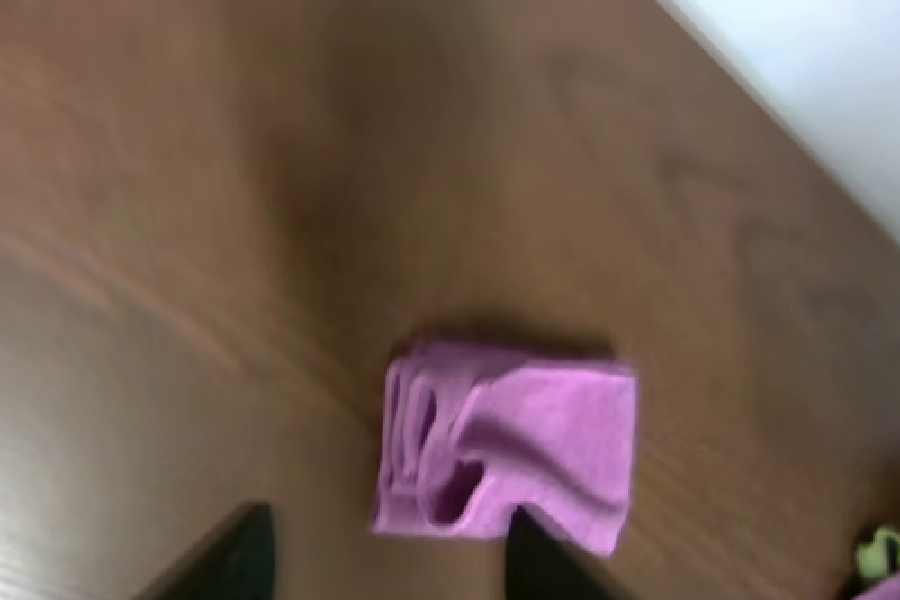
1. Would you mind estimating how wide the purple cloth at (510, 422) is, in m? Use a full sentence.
To fit around the purple cloth at (510, 422), the fingers should spread 0.098 metres.
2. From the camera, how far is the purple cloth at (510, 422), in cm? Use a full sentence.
The depth of the purple cloth at (510, 422) is 31.8 centimetres.
